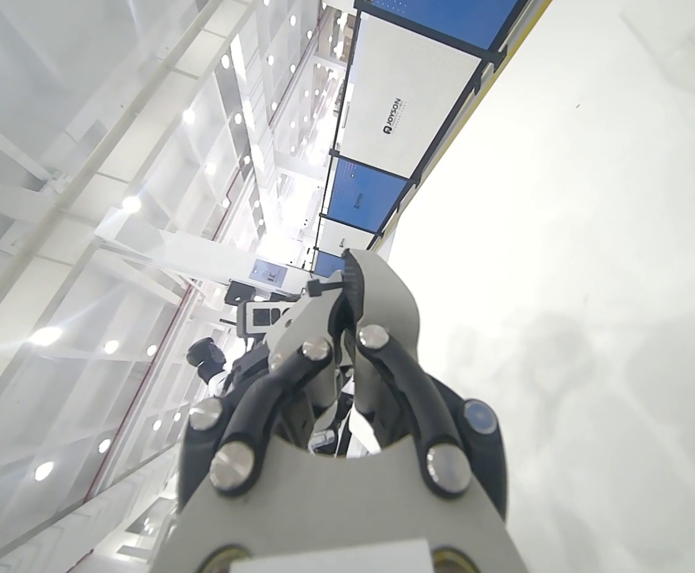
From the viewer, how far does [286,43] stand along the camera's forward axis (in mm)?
5173

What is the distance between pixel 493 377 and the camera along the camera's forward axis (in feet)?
0.79

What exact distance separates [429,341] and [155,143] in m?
4.44

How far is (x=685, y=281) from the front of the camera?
124mm

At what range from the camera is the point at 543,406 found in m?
0.18

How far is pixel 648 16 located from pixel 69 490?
6.66 m

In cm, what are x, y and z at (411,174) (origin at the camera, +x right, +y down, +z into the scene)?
(58.8, -102.6, 242.7)

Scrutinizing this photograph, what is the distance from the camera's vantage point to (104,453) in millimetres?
4766

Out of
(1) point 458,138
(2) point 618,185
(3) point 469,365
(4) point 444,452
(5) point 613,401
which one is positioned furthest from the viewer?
(1) point 458,138

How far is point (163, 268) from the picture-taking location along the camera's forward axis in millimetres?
3905

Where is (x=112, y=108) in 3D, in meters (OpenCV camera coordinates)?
(-2.901, -2.222, 3.478)

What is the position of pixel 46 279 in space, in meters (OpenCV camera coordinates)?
(-3.145, -0.085, 3.097)

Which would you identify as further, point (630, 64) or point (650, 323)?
point (630, 64)

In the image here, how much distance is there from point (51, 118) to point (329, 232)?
3.15 m

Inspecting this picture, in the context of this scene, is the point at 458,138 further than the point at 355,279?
Yes

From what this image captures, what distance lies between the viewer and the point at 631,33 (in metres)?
0.18

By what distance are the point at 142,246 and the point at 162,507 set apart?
4.43m

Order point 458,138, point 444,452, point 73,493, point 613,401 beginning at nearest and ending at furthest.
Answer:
point 444,452 → point 613,401 → point 458,138 → point 73,493

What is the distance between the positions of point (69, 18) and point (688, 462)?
4.91 metres

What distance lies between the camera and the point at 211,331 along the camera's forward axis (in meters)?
5.55

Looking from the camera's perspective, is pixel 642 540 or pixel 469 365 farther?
pixel 469 365

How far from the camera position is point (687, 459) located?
110 millimetres
